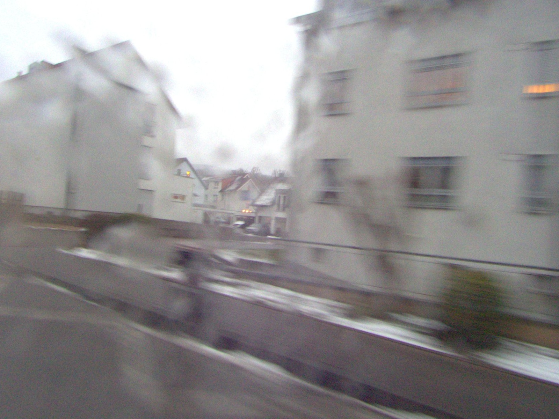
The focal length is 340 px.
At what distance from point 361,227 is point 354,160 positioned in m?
5.70

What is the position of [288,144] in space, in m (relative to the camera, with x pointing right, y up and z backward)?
(0.28, 2.09, -11.72)

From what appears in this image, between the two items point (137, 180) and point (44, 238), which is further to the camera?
point (137, 180)

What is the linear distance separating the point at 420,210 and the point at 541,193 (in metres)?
2.73

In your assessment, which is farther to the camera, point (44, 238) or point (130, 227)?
point (44, 238)

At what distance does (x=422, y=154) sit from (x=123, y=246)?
8.37 metres

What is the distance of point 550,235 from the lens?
8658 mm

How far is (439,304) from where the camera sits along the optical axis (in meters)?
5.16

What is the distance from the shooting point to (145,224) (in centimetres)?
807

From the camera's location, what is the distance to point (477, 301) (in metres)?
4.63

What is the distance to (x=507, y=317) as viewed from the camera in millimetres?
4583

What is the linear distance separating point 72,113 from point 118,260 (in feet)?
50.0

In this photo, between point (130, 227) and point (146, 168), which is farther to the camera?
point (146, 168)

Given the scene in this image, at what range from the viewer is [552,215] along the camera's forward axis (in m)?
8.68

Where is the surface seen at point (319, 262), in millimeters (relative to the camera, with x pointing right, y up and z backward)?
(1265, -1652, -11154)

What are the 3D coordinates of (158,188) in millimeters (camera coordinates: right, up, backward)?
(-8347, 1371, -23244)

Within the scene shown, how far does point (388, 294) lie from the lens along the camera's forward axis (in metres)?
5.36

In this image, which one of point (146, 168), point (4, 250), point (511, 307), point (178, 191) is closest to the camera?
point (511, 307)

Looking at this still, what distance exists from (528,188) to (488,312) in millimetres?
5861

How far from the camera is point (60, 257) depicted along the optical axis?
7179 mm

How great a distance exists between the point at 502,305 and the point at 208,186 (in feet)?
240

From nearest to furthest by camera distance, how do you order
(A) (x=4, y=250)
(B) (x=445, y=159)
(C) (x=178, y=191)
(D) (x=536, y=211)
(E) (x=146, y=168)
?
1. (A) (x=4, y=250)
2. (D) (x=536, y=211)
3. (B) (x=445, y=159)
4. (E) (x=146, y=168)
5. (C) (x=178, y=191)

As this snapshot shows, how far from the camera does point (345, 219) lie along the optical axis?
10.9 metres
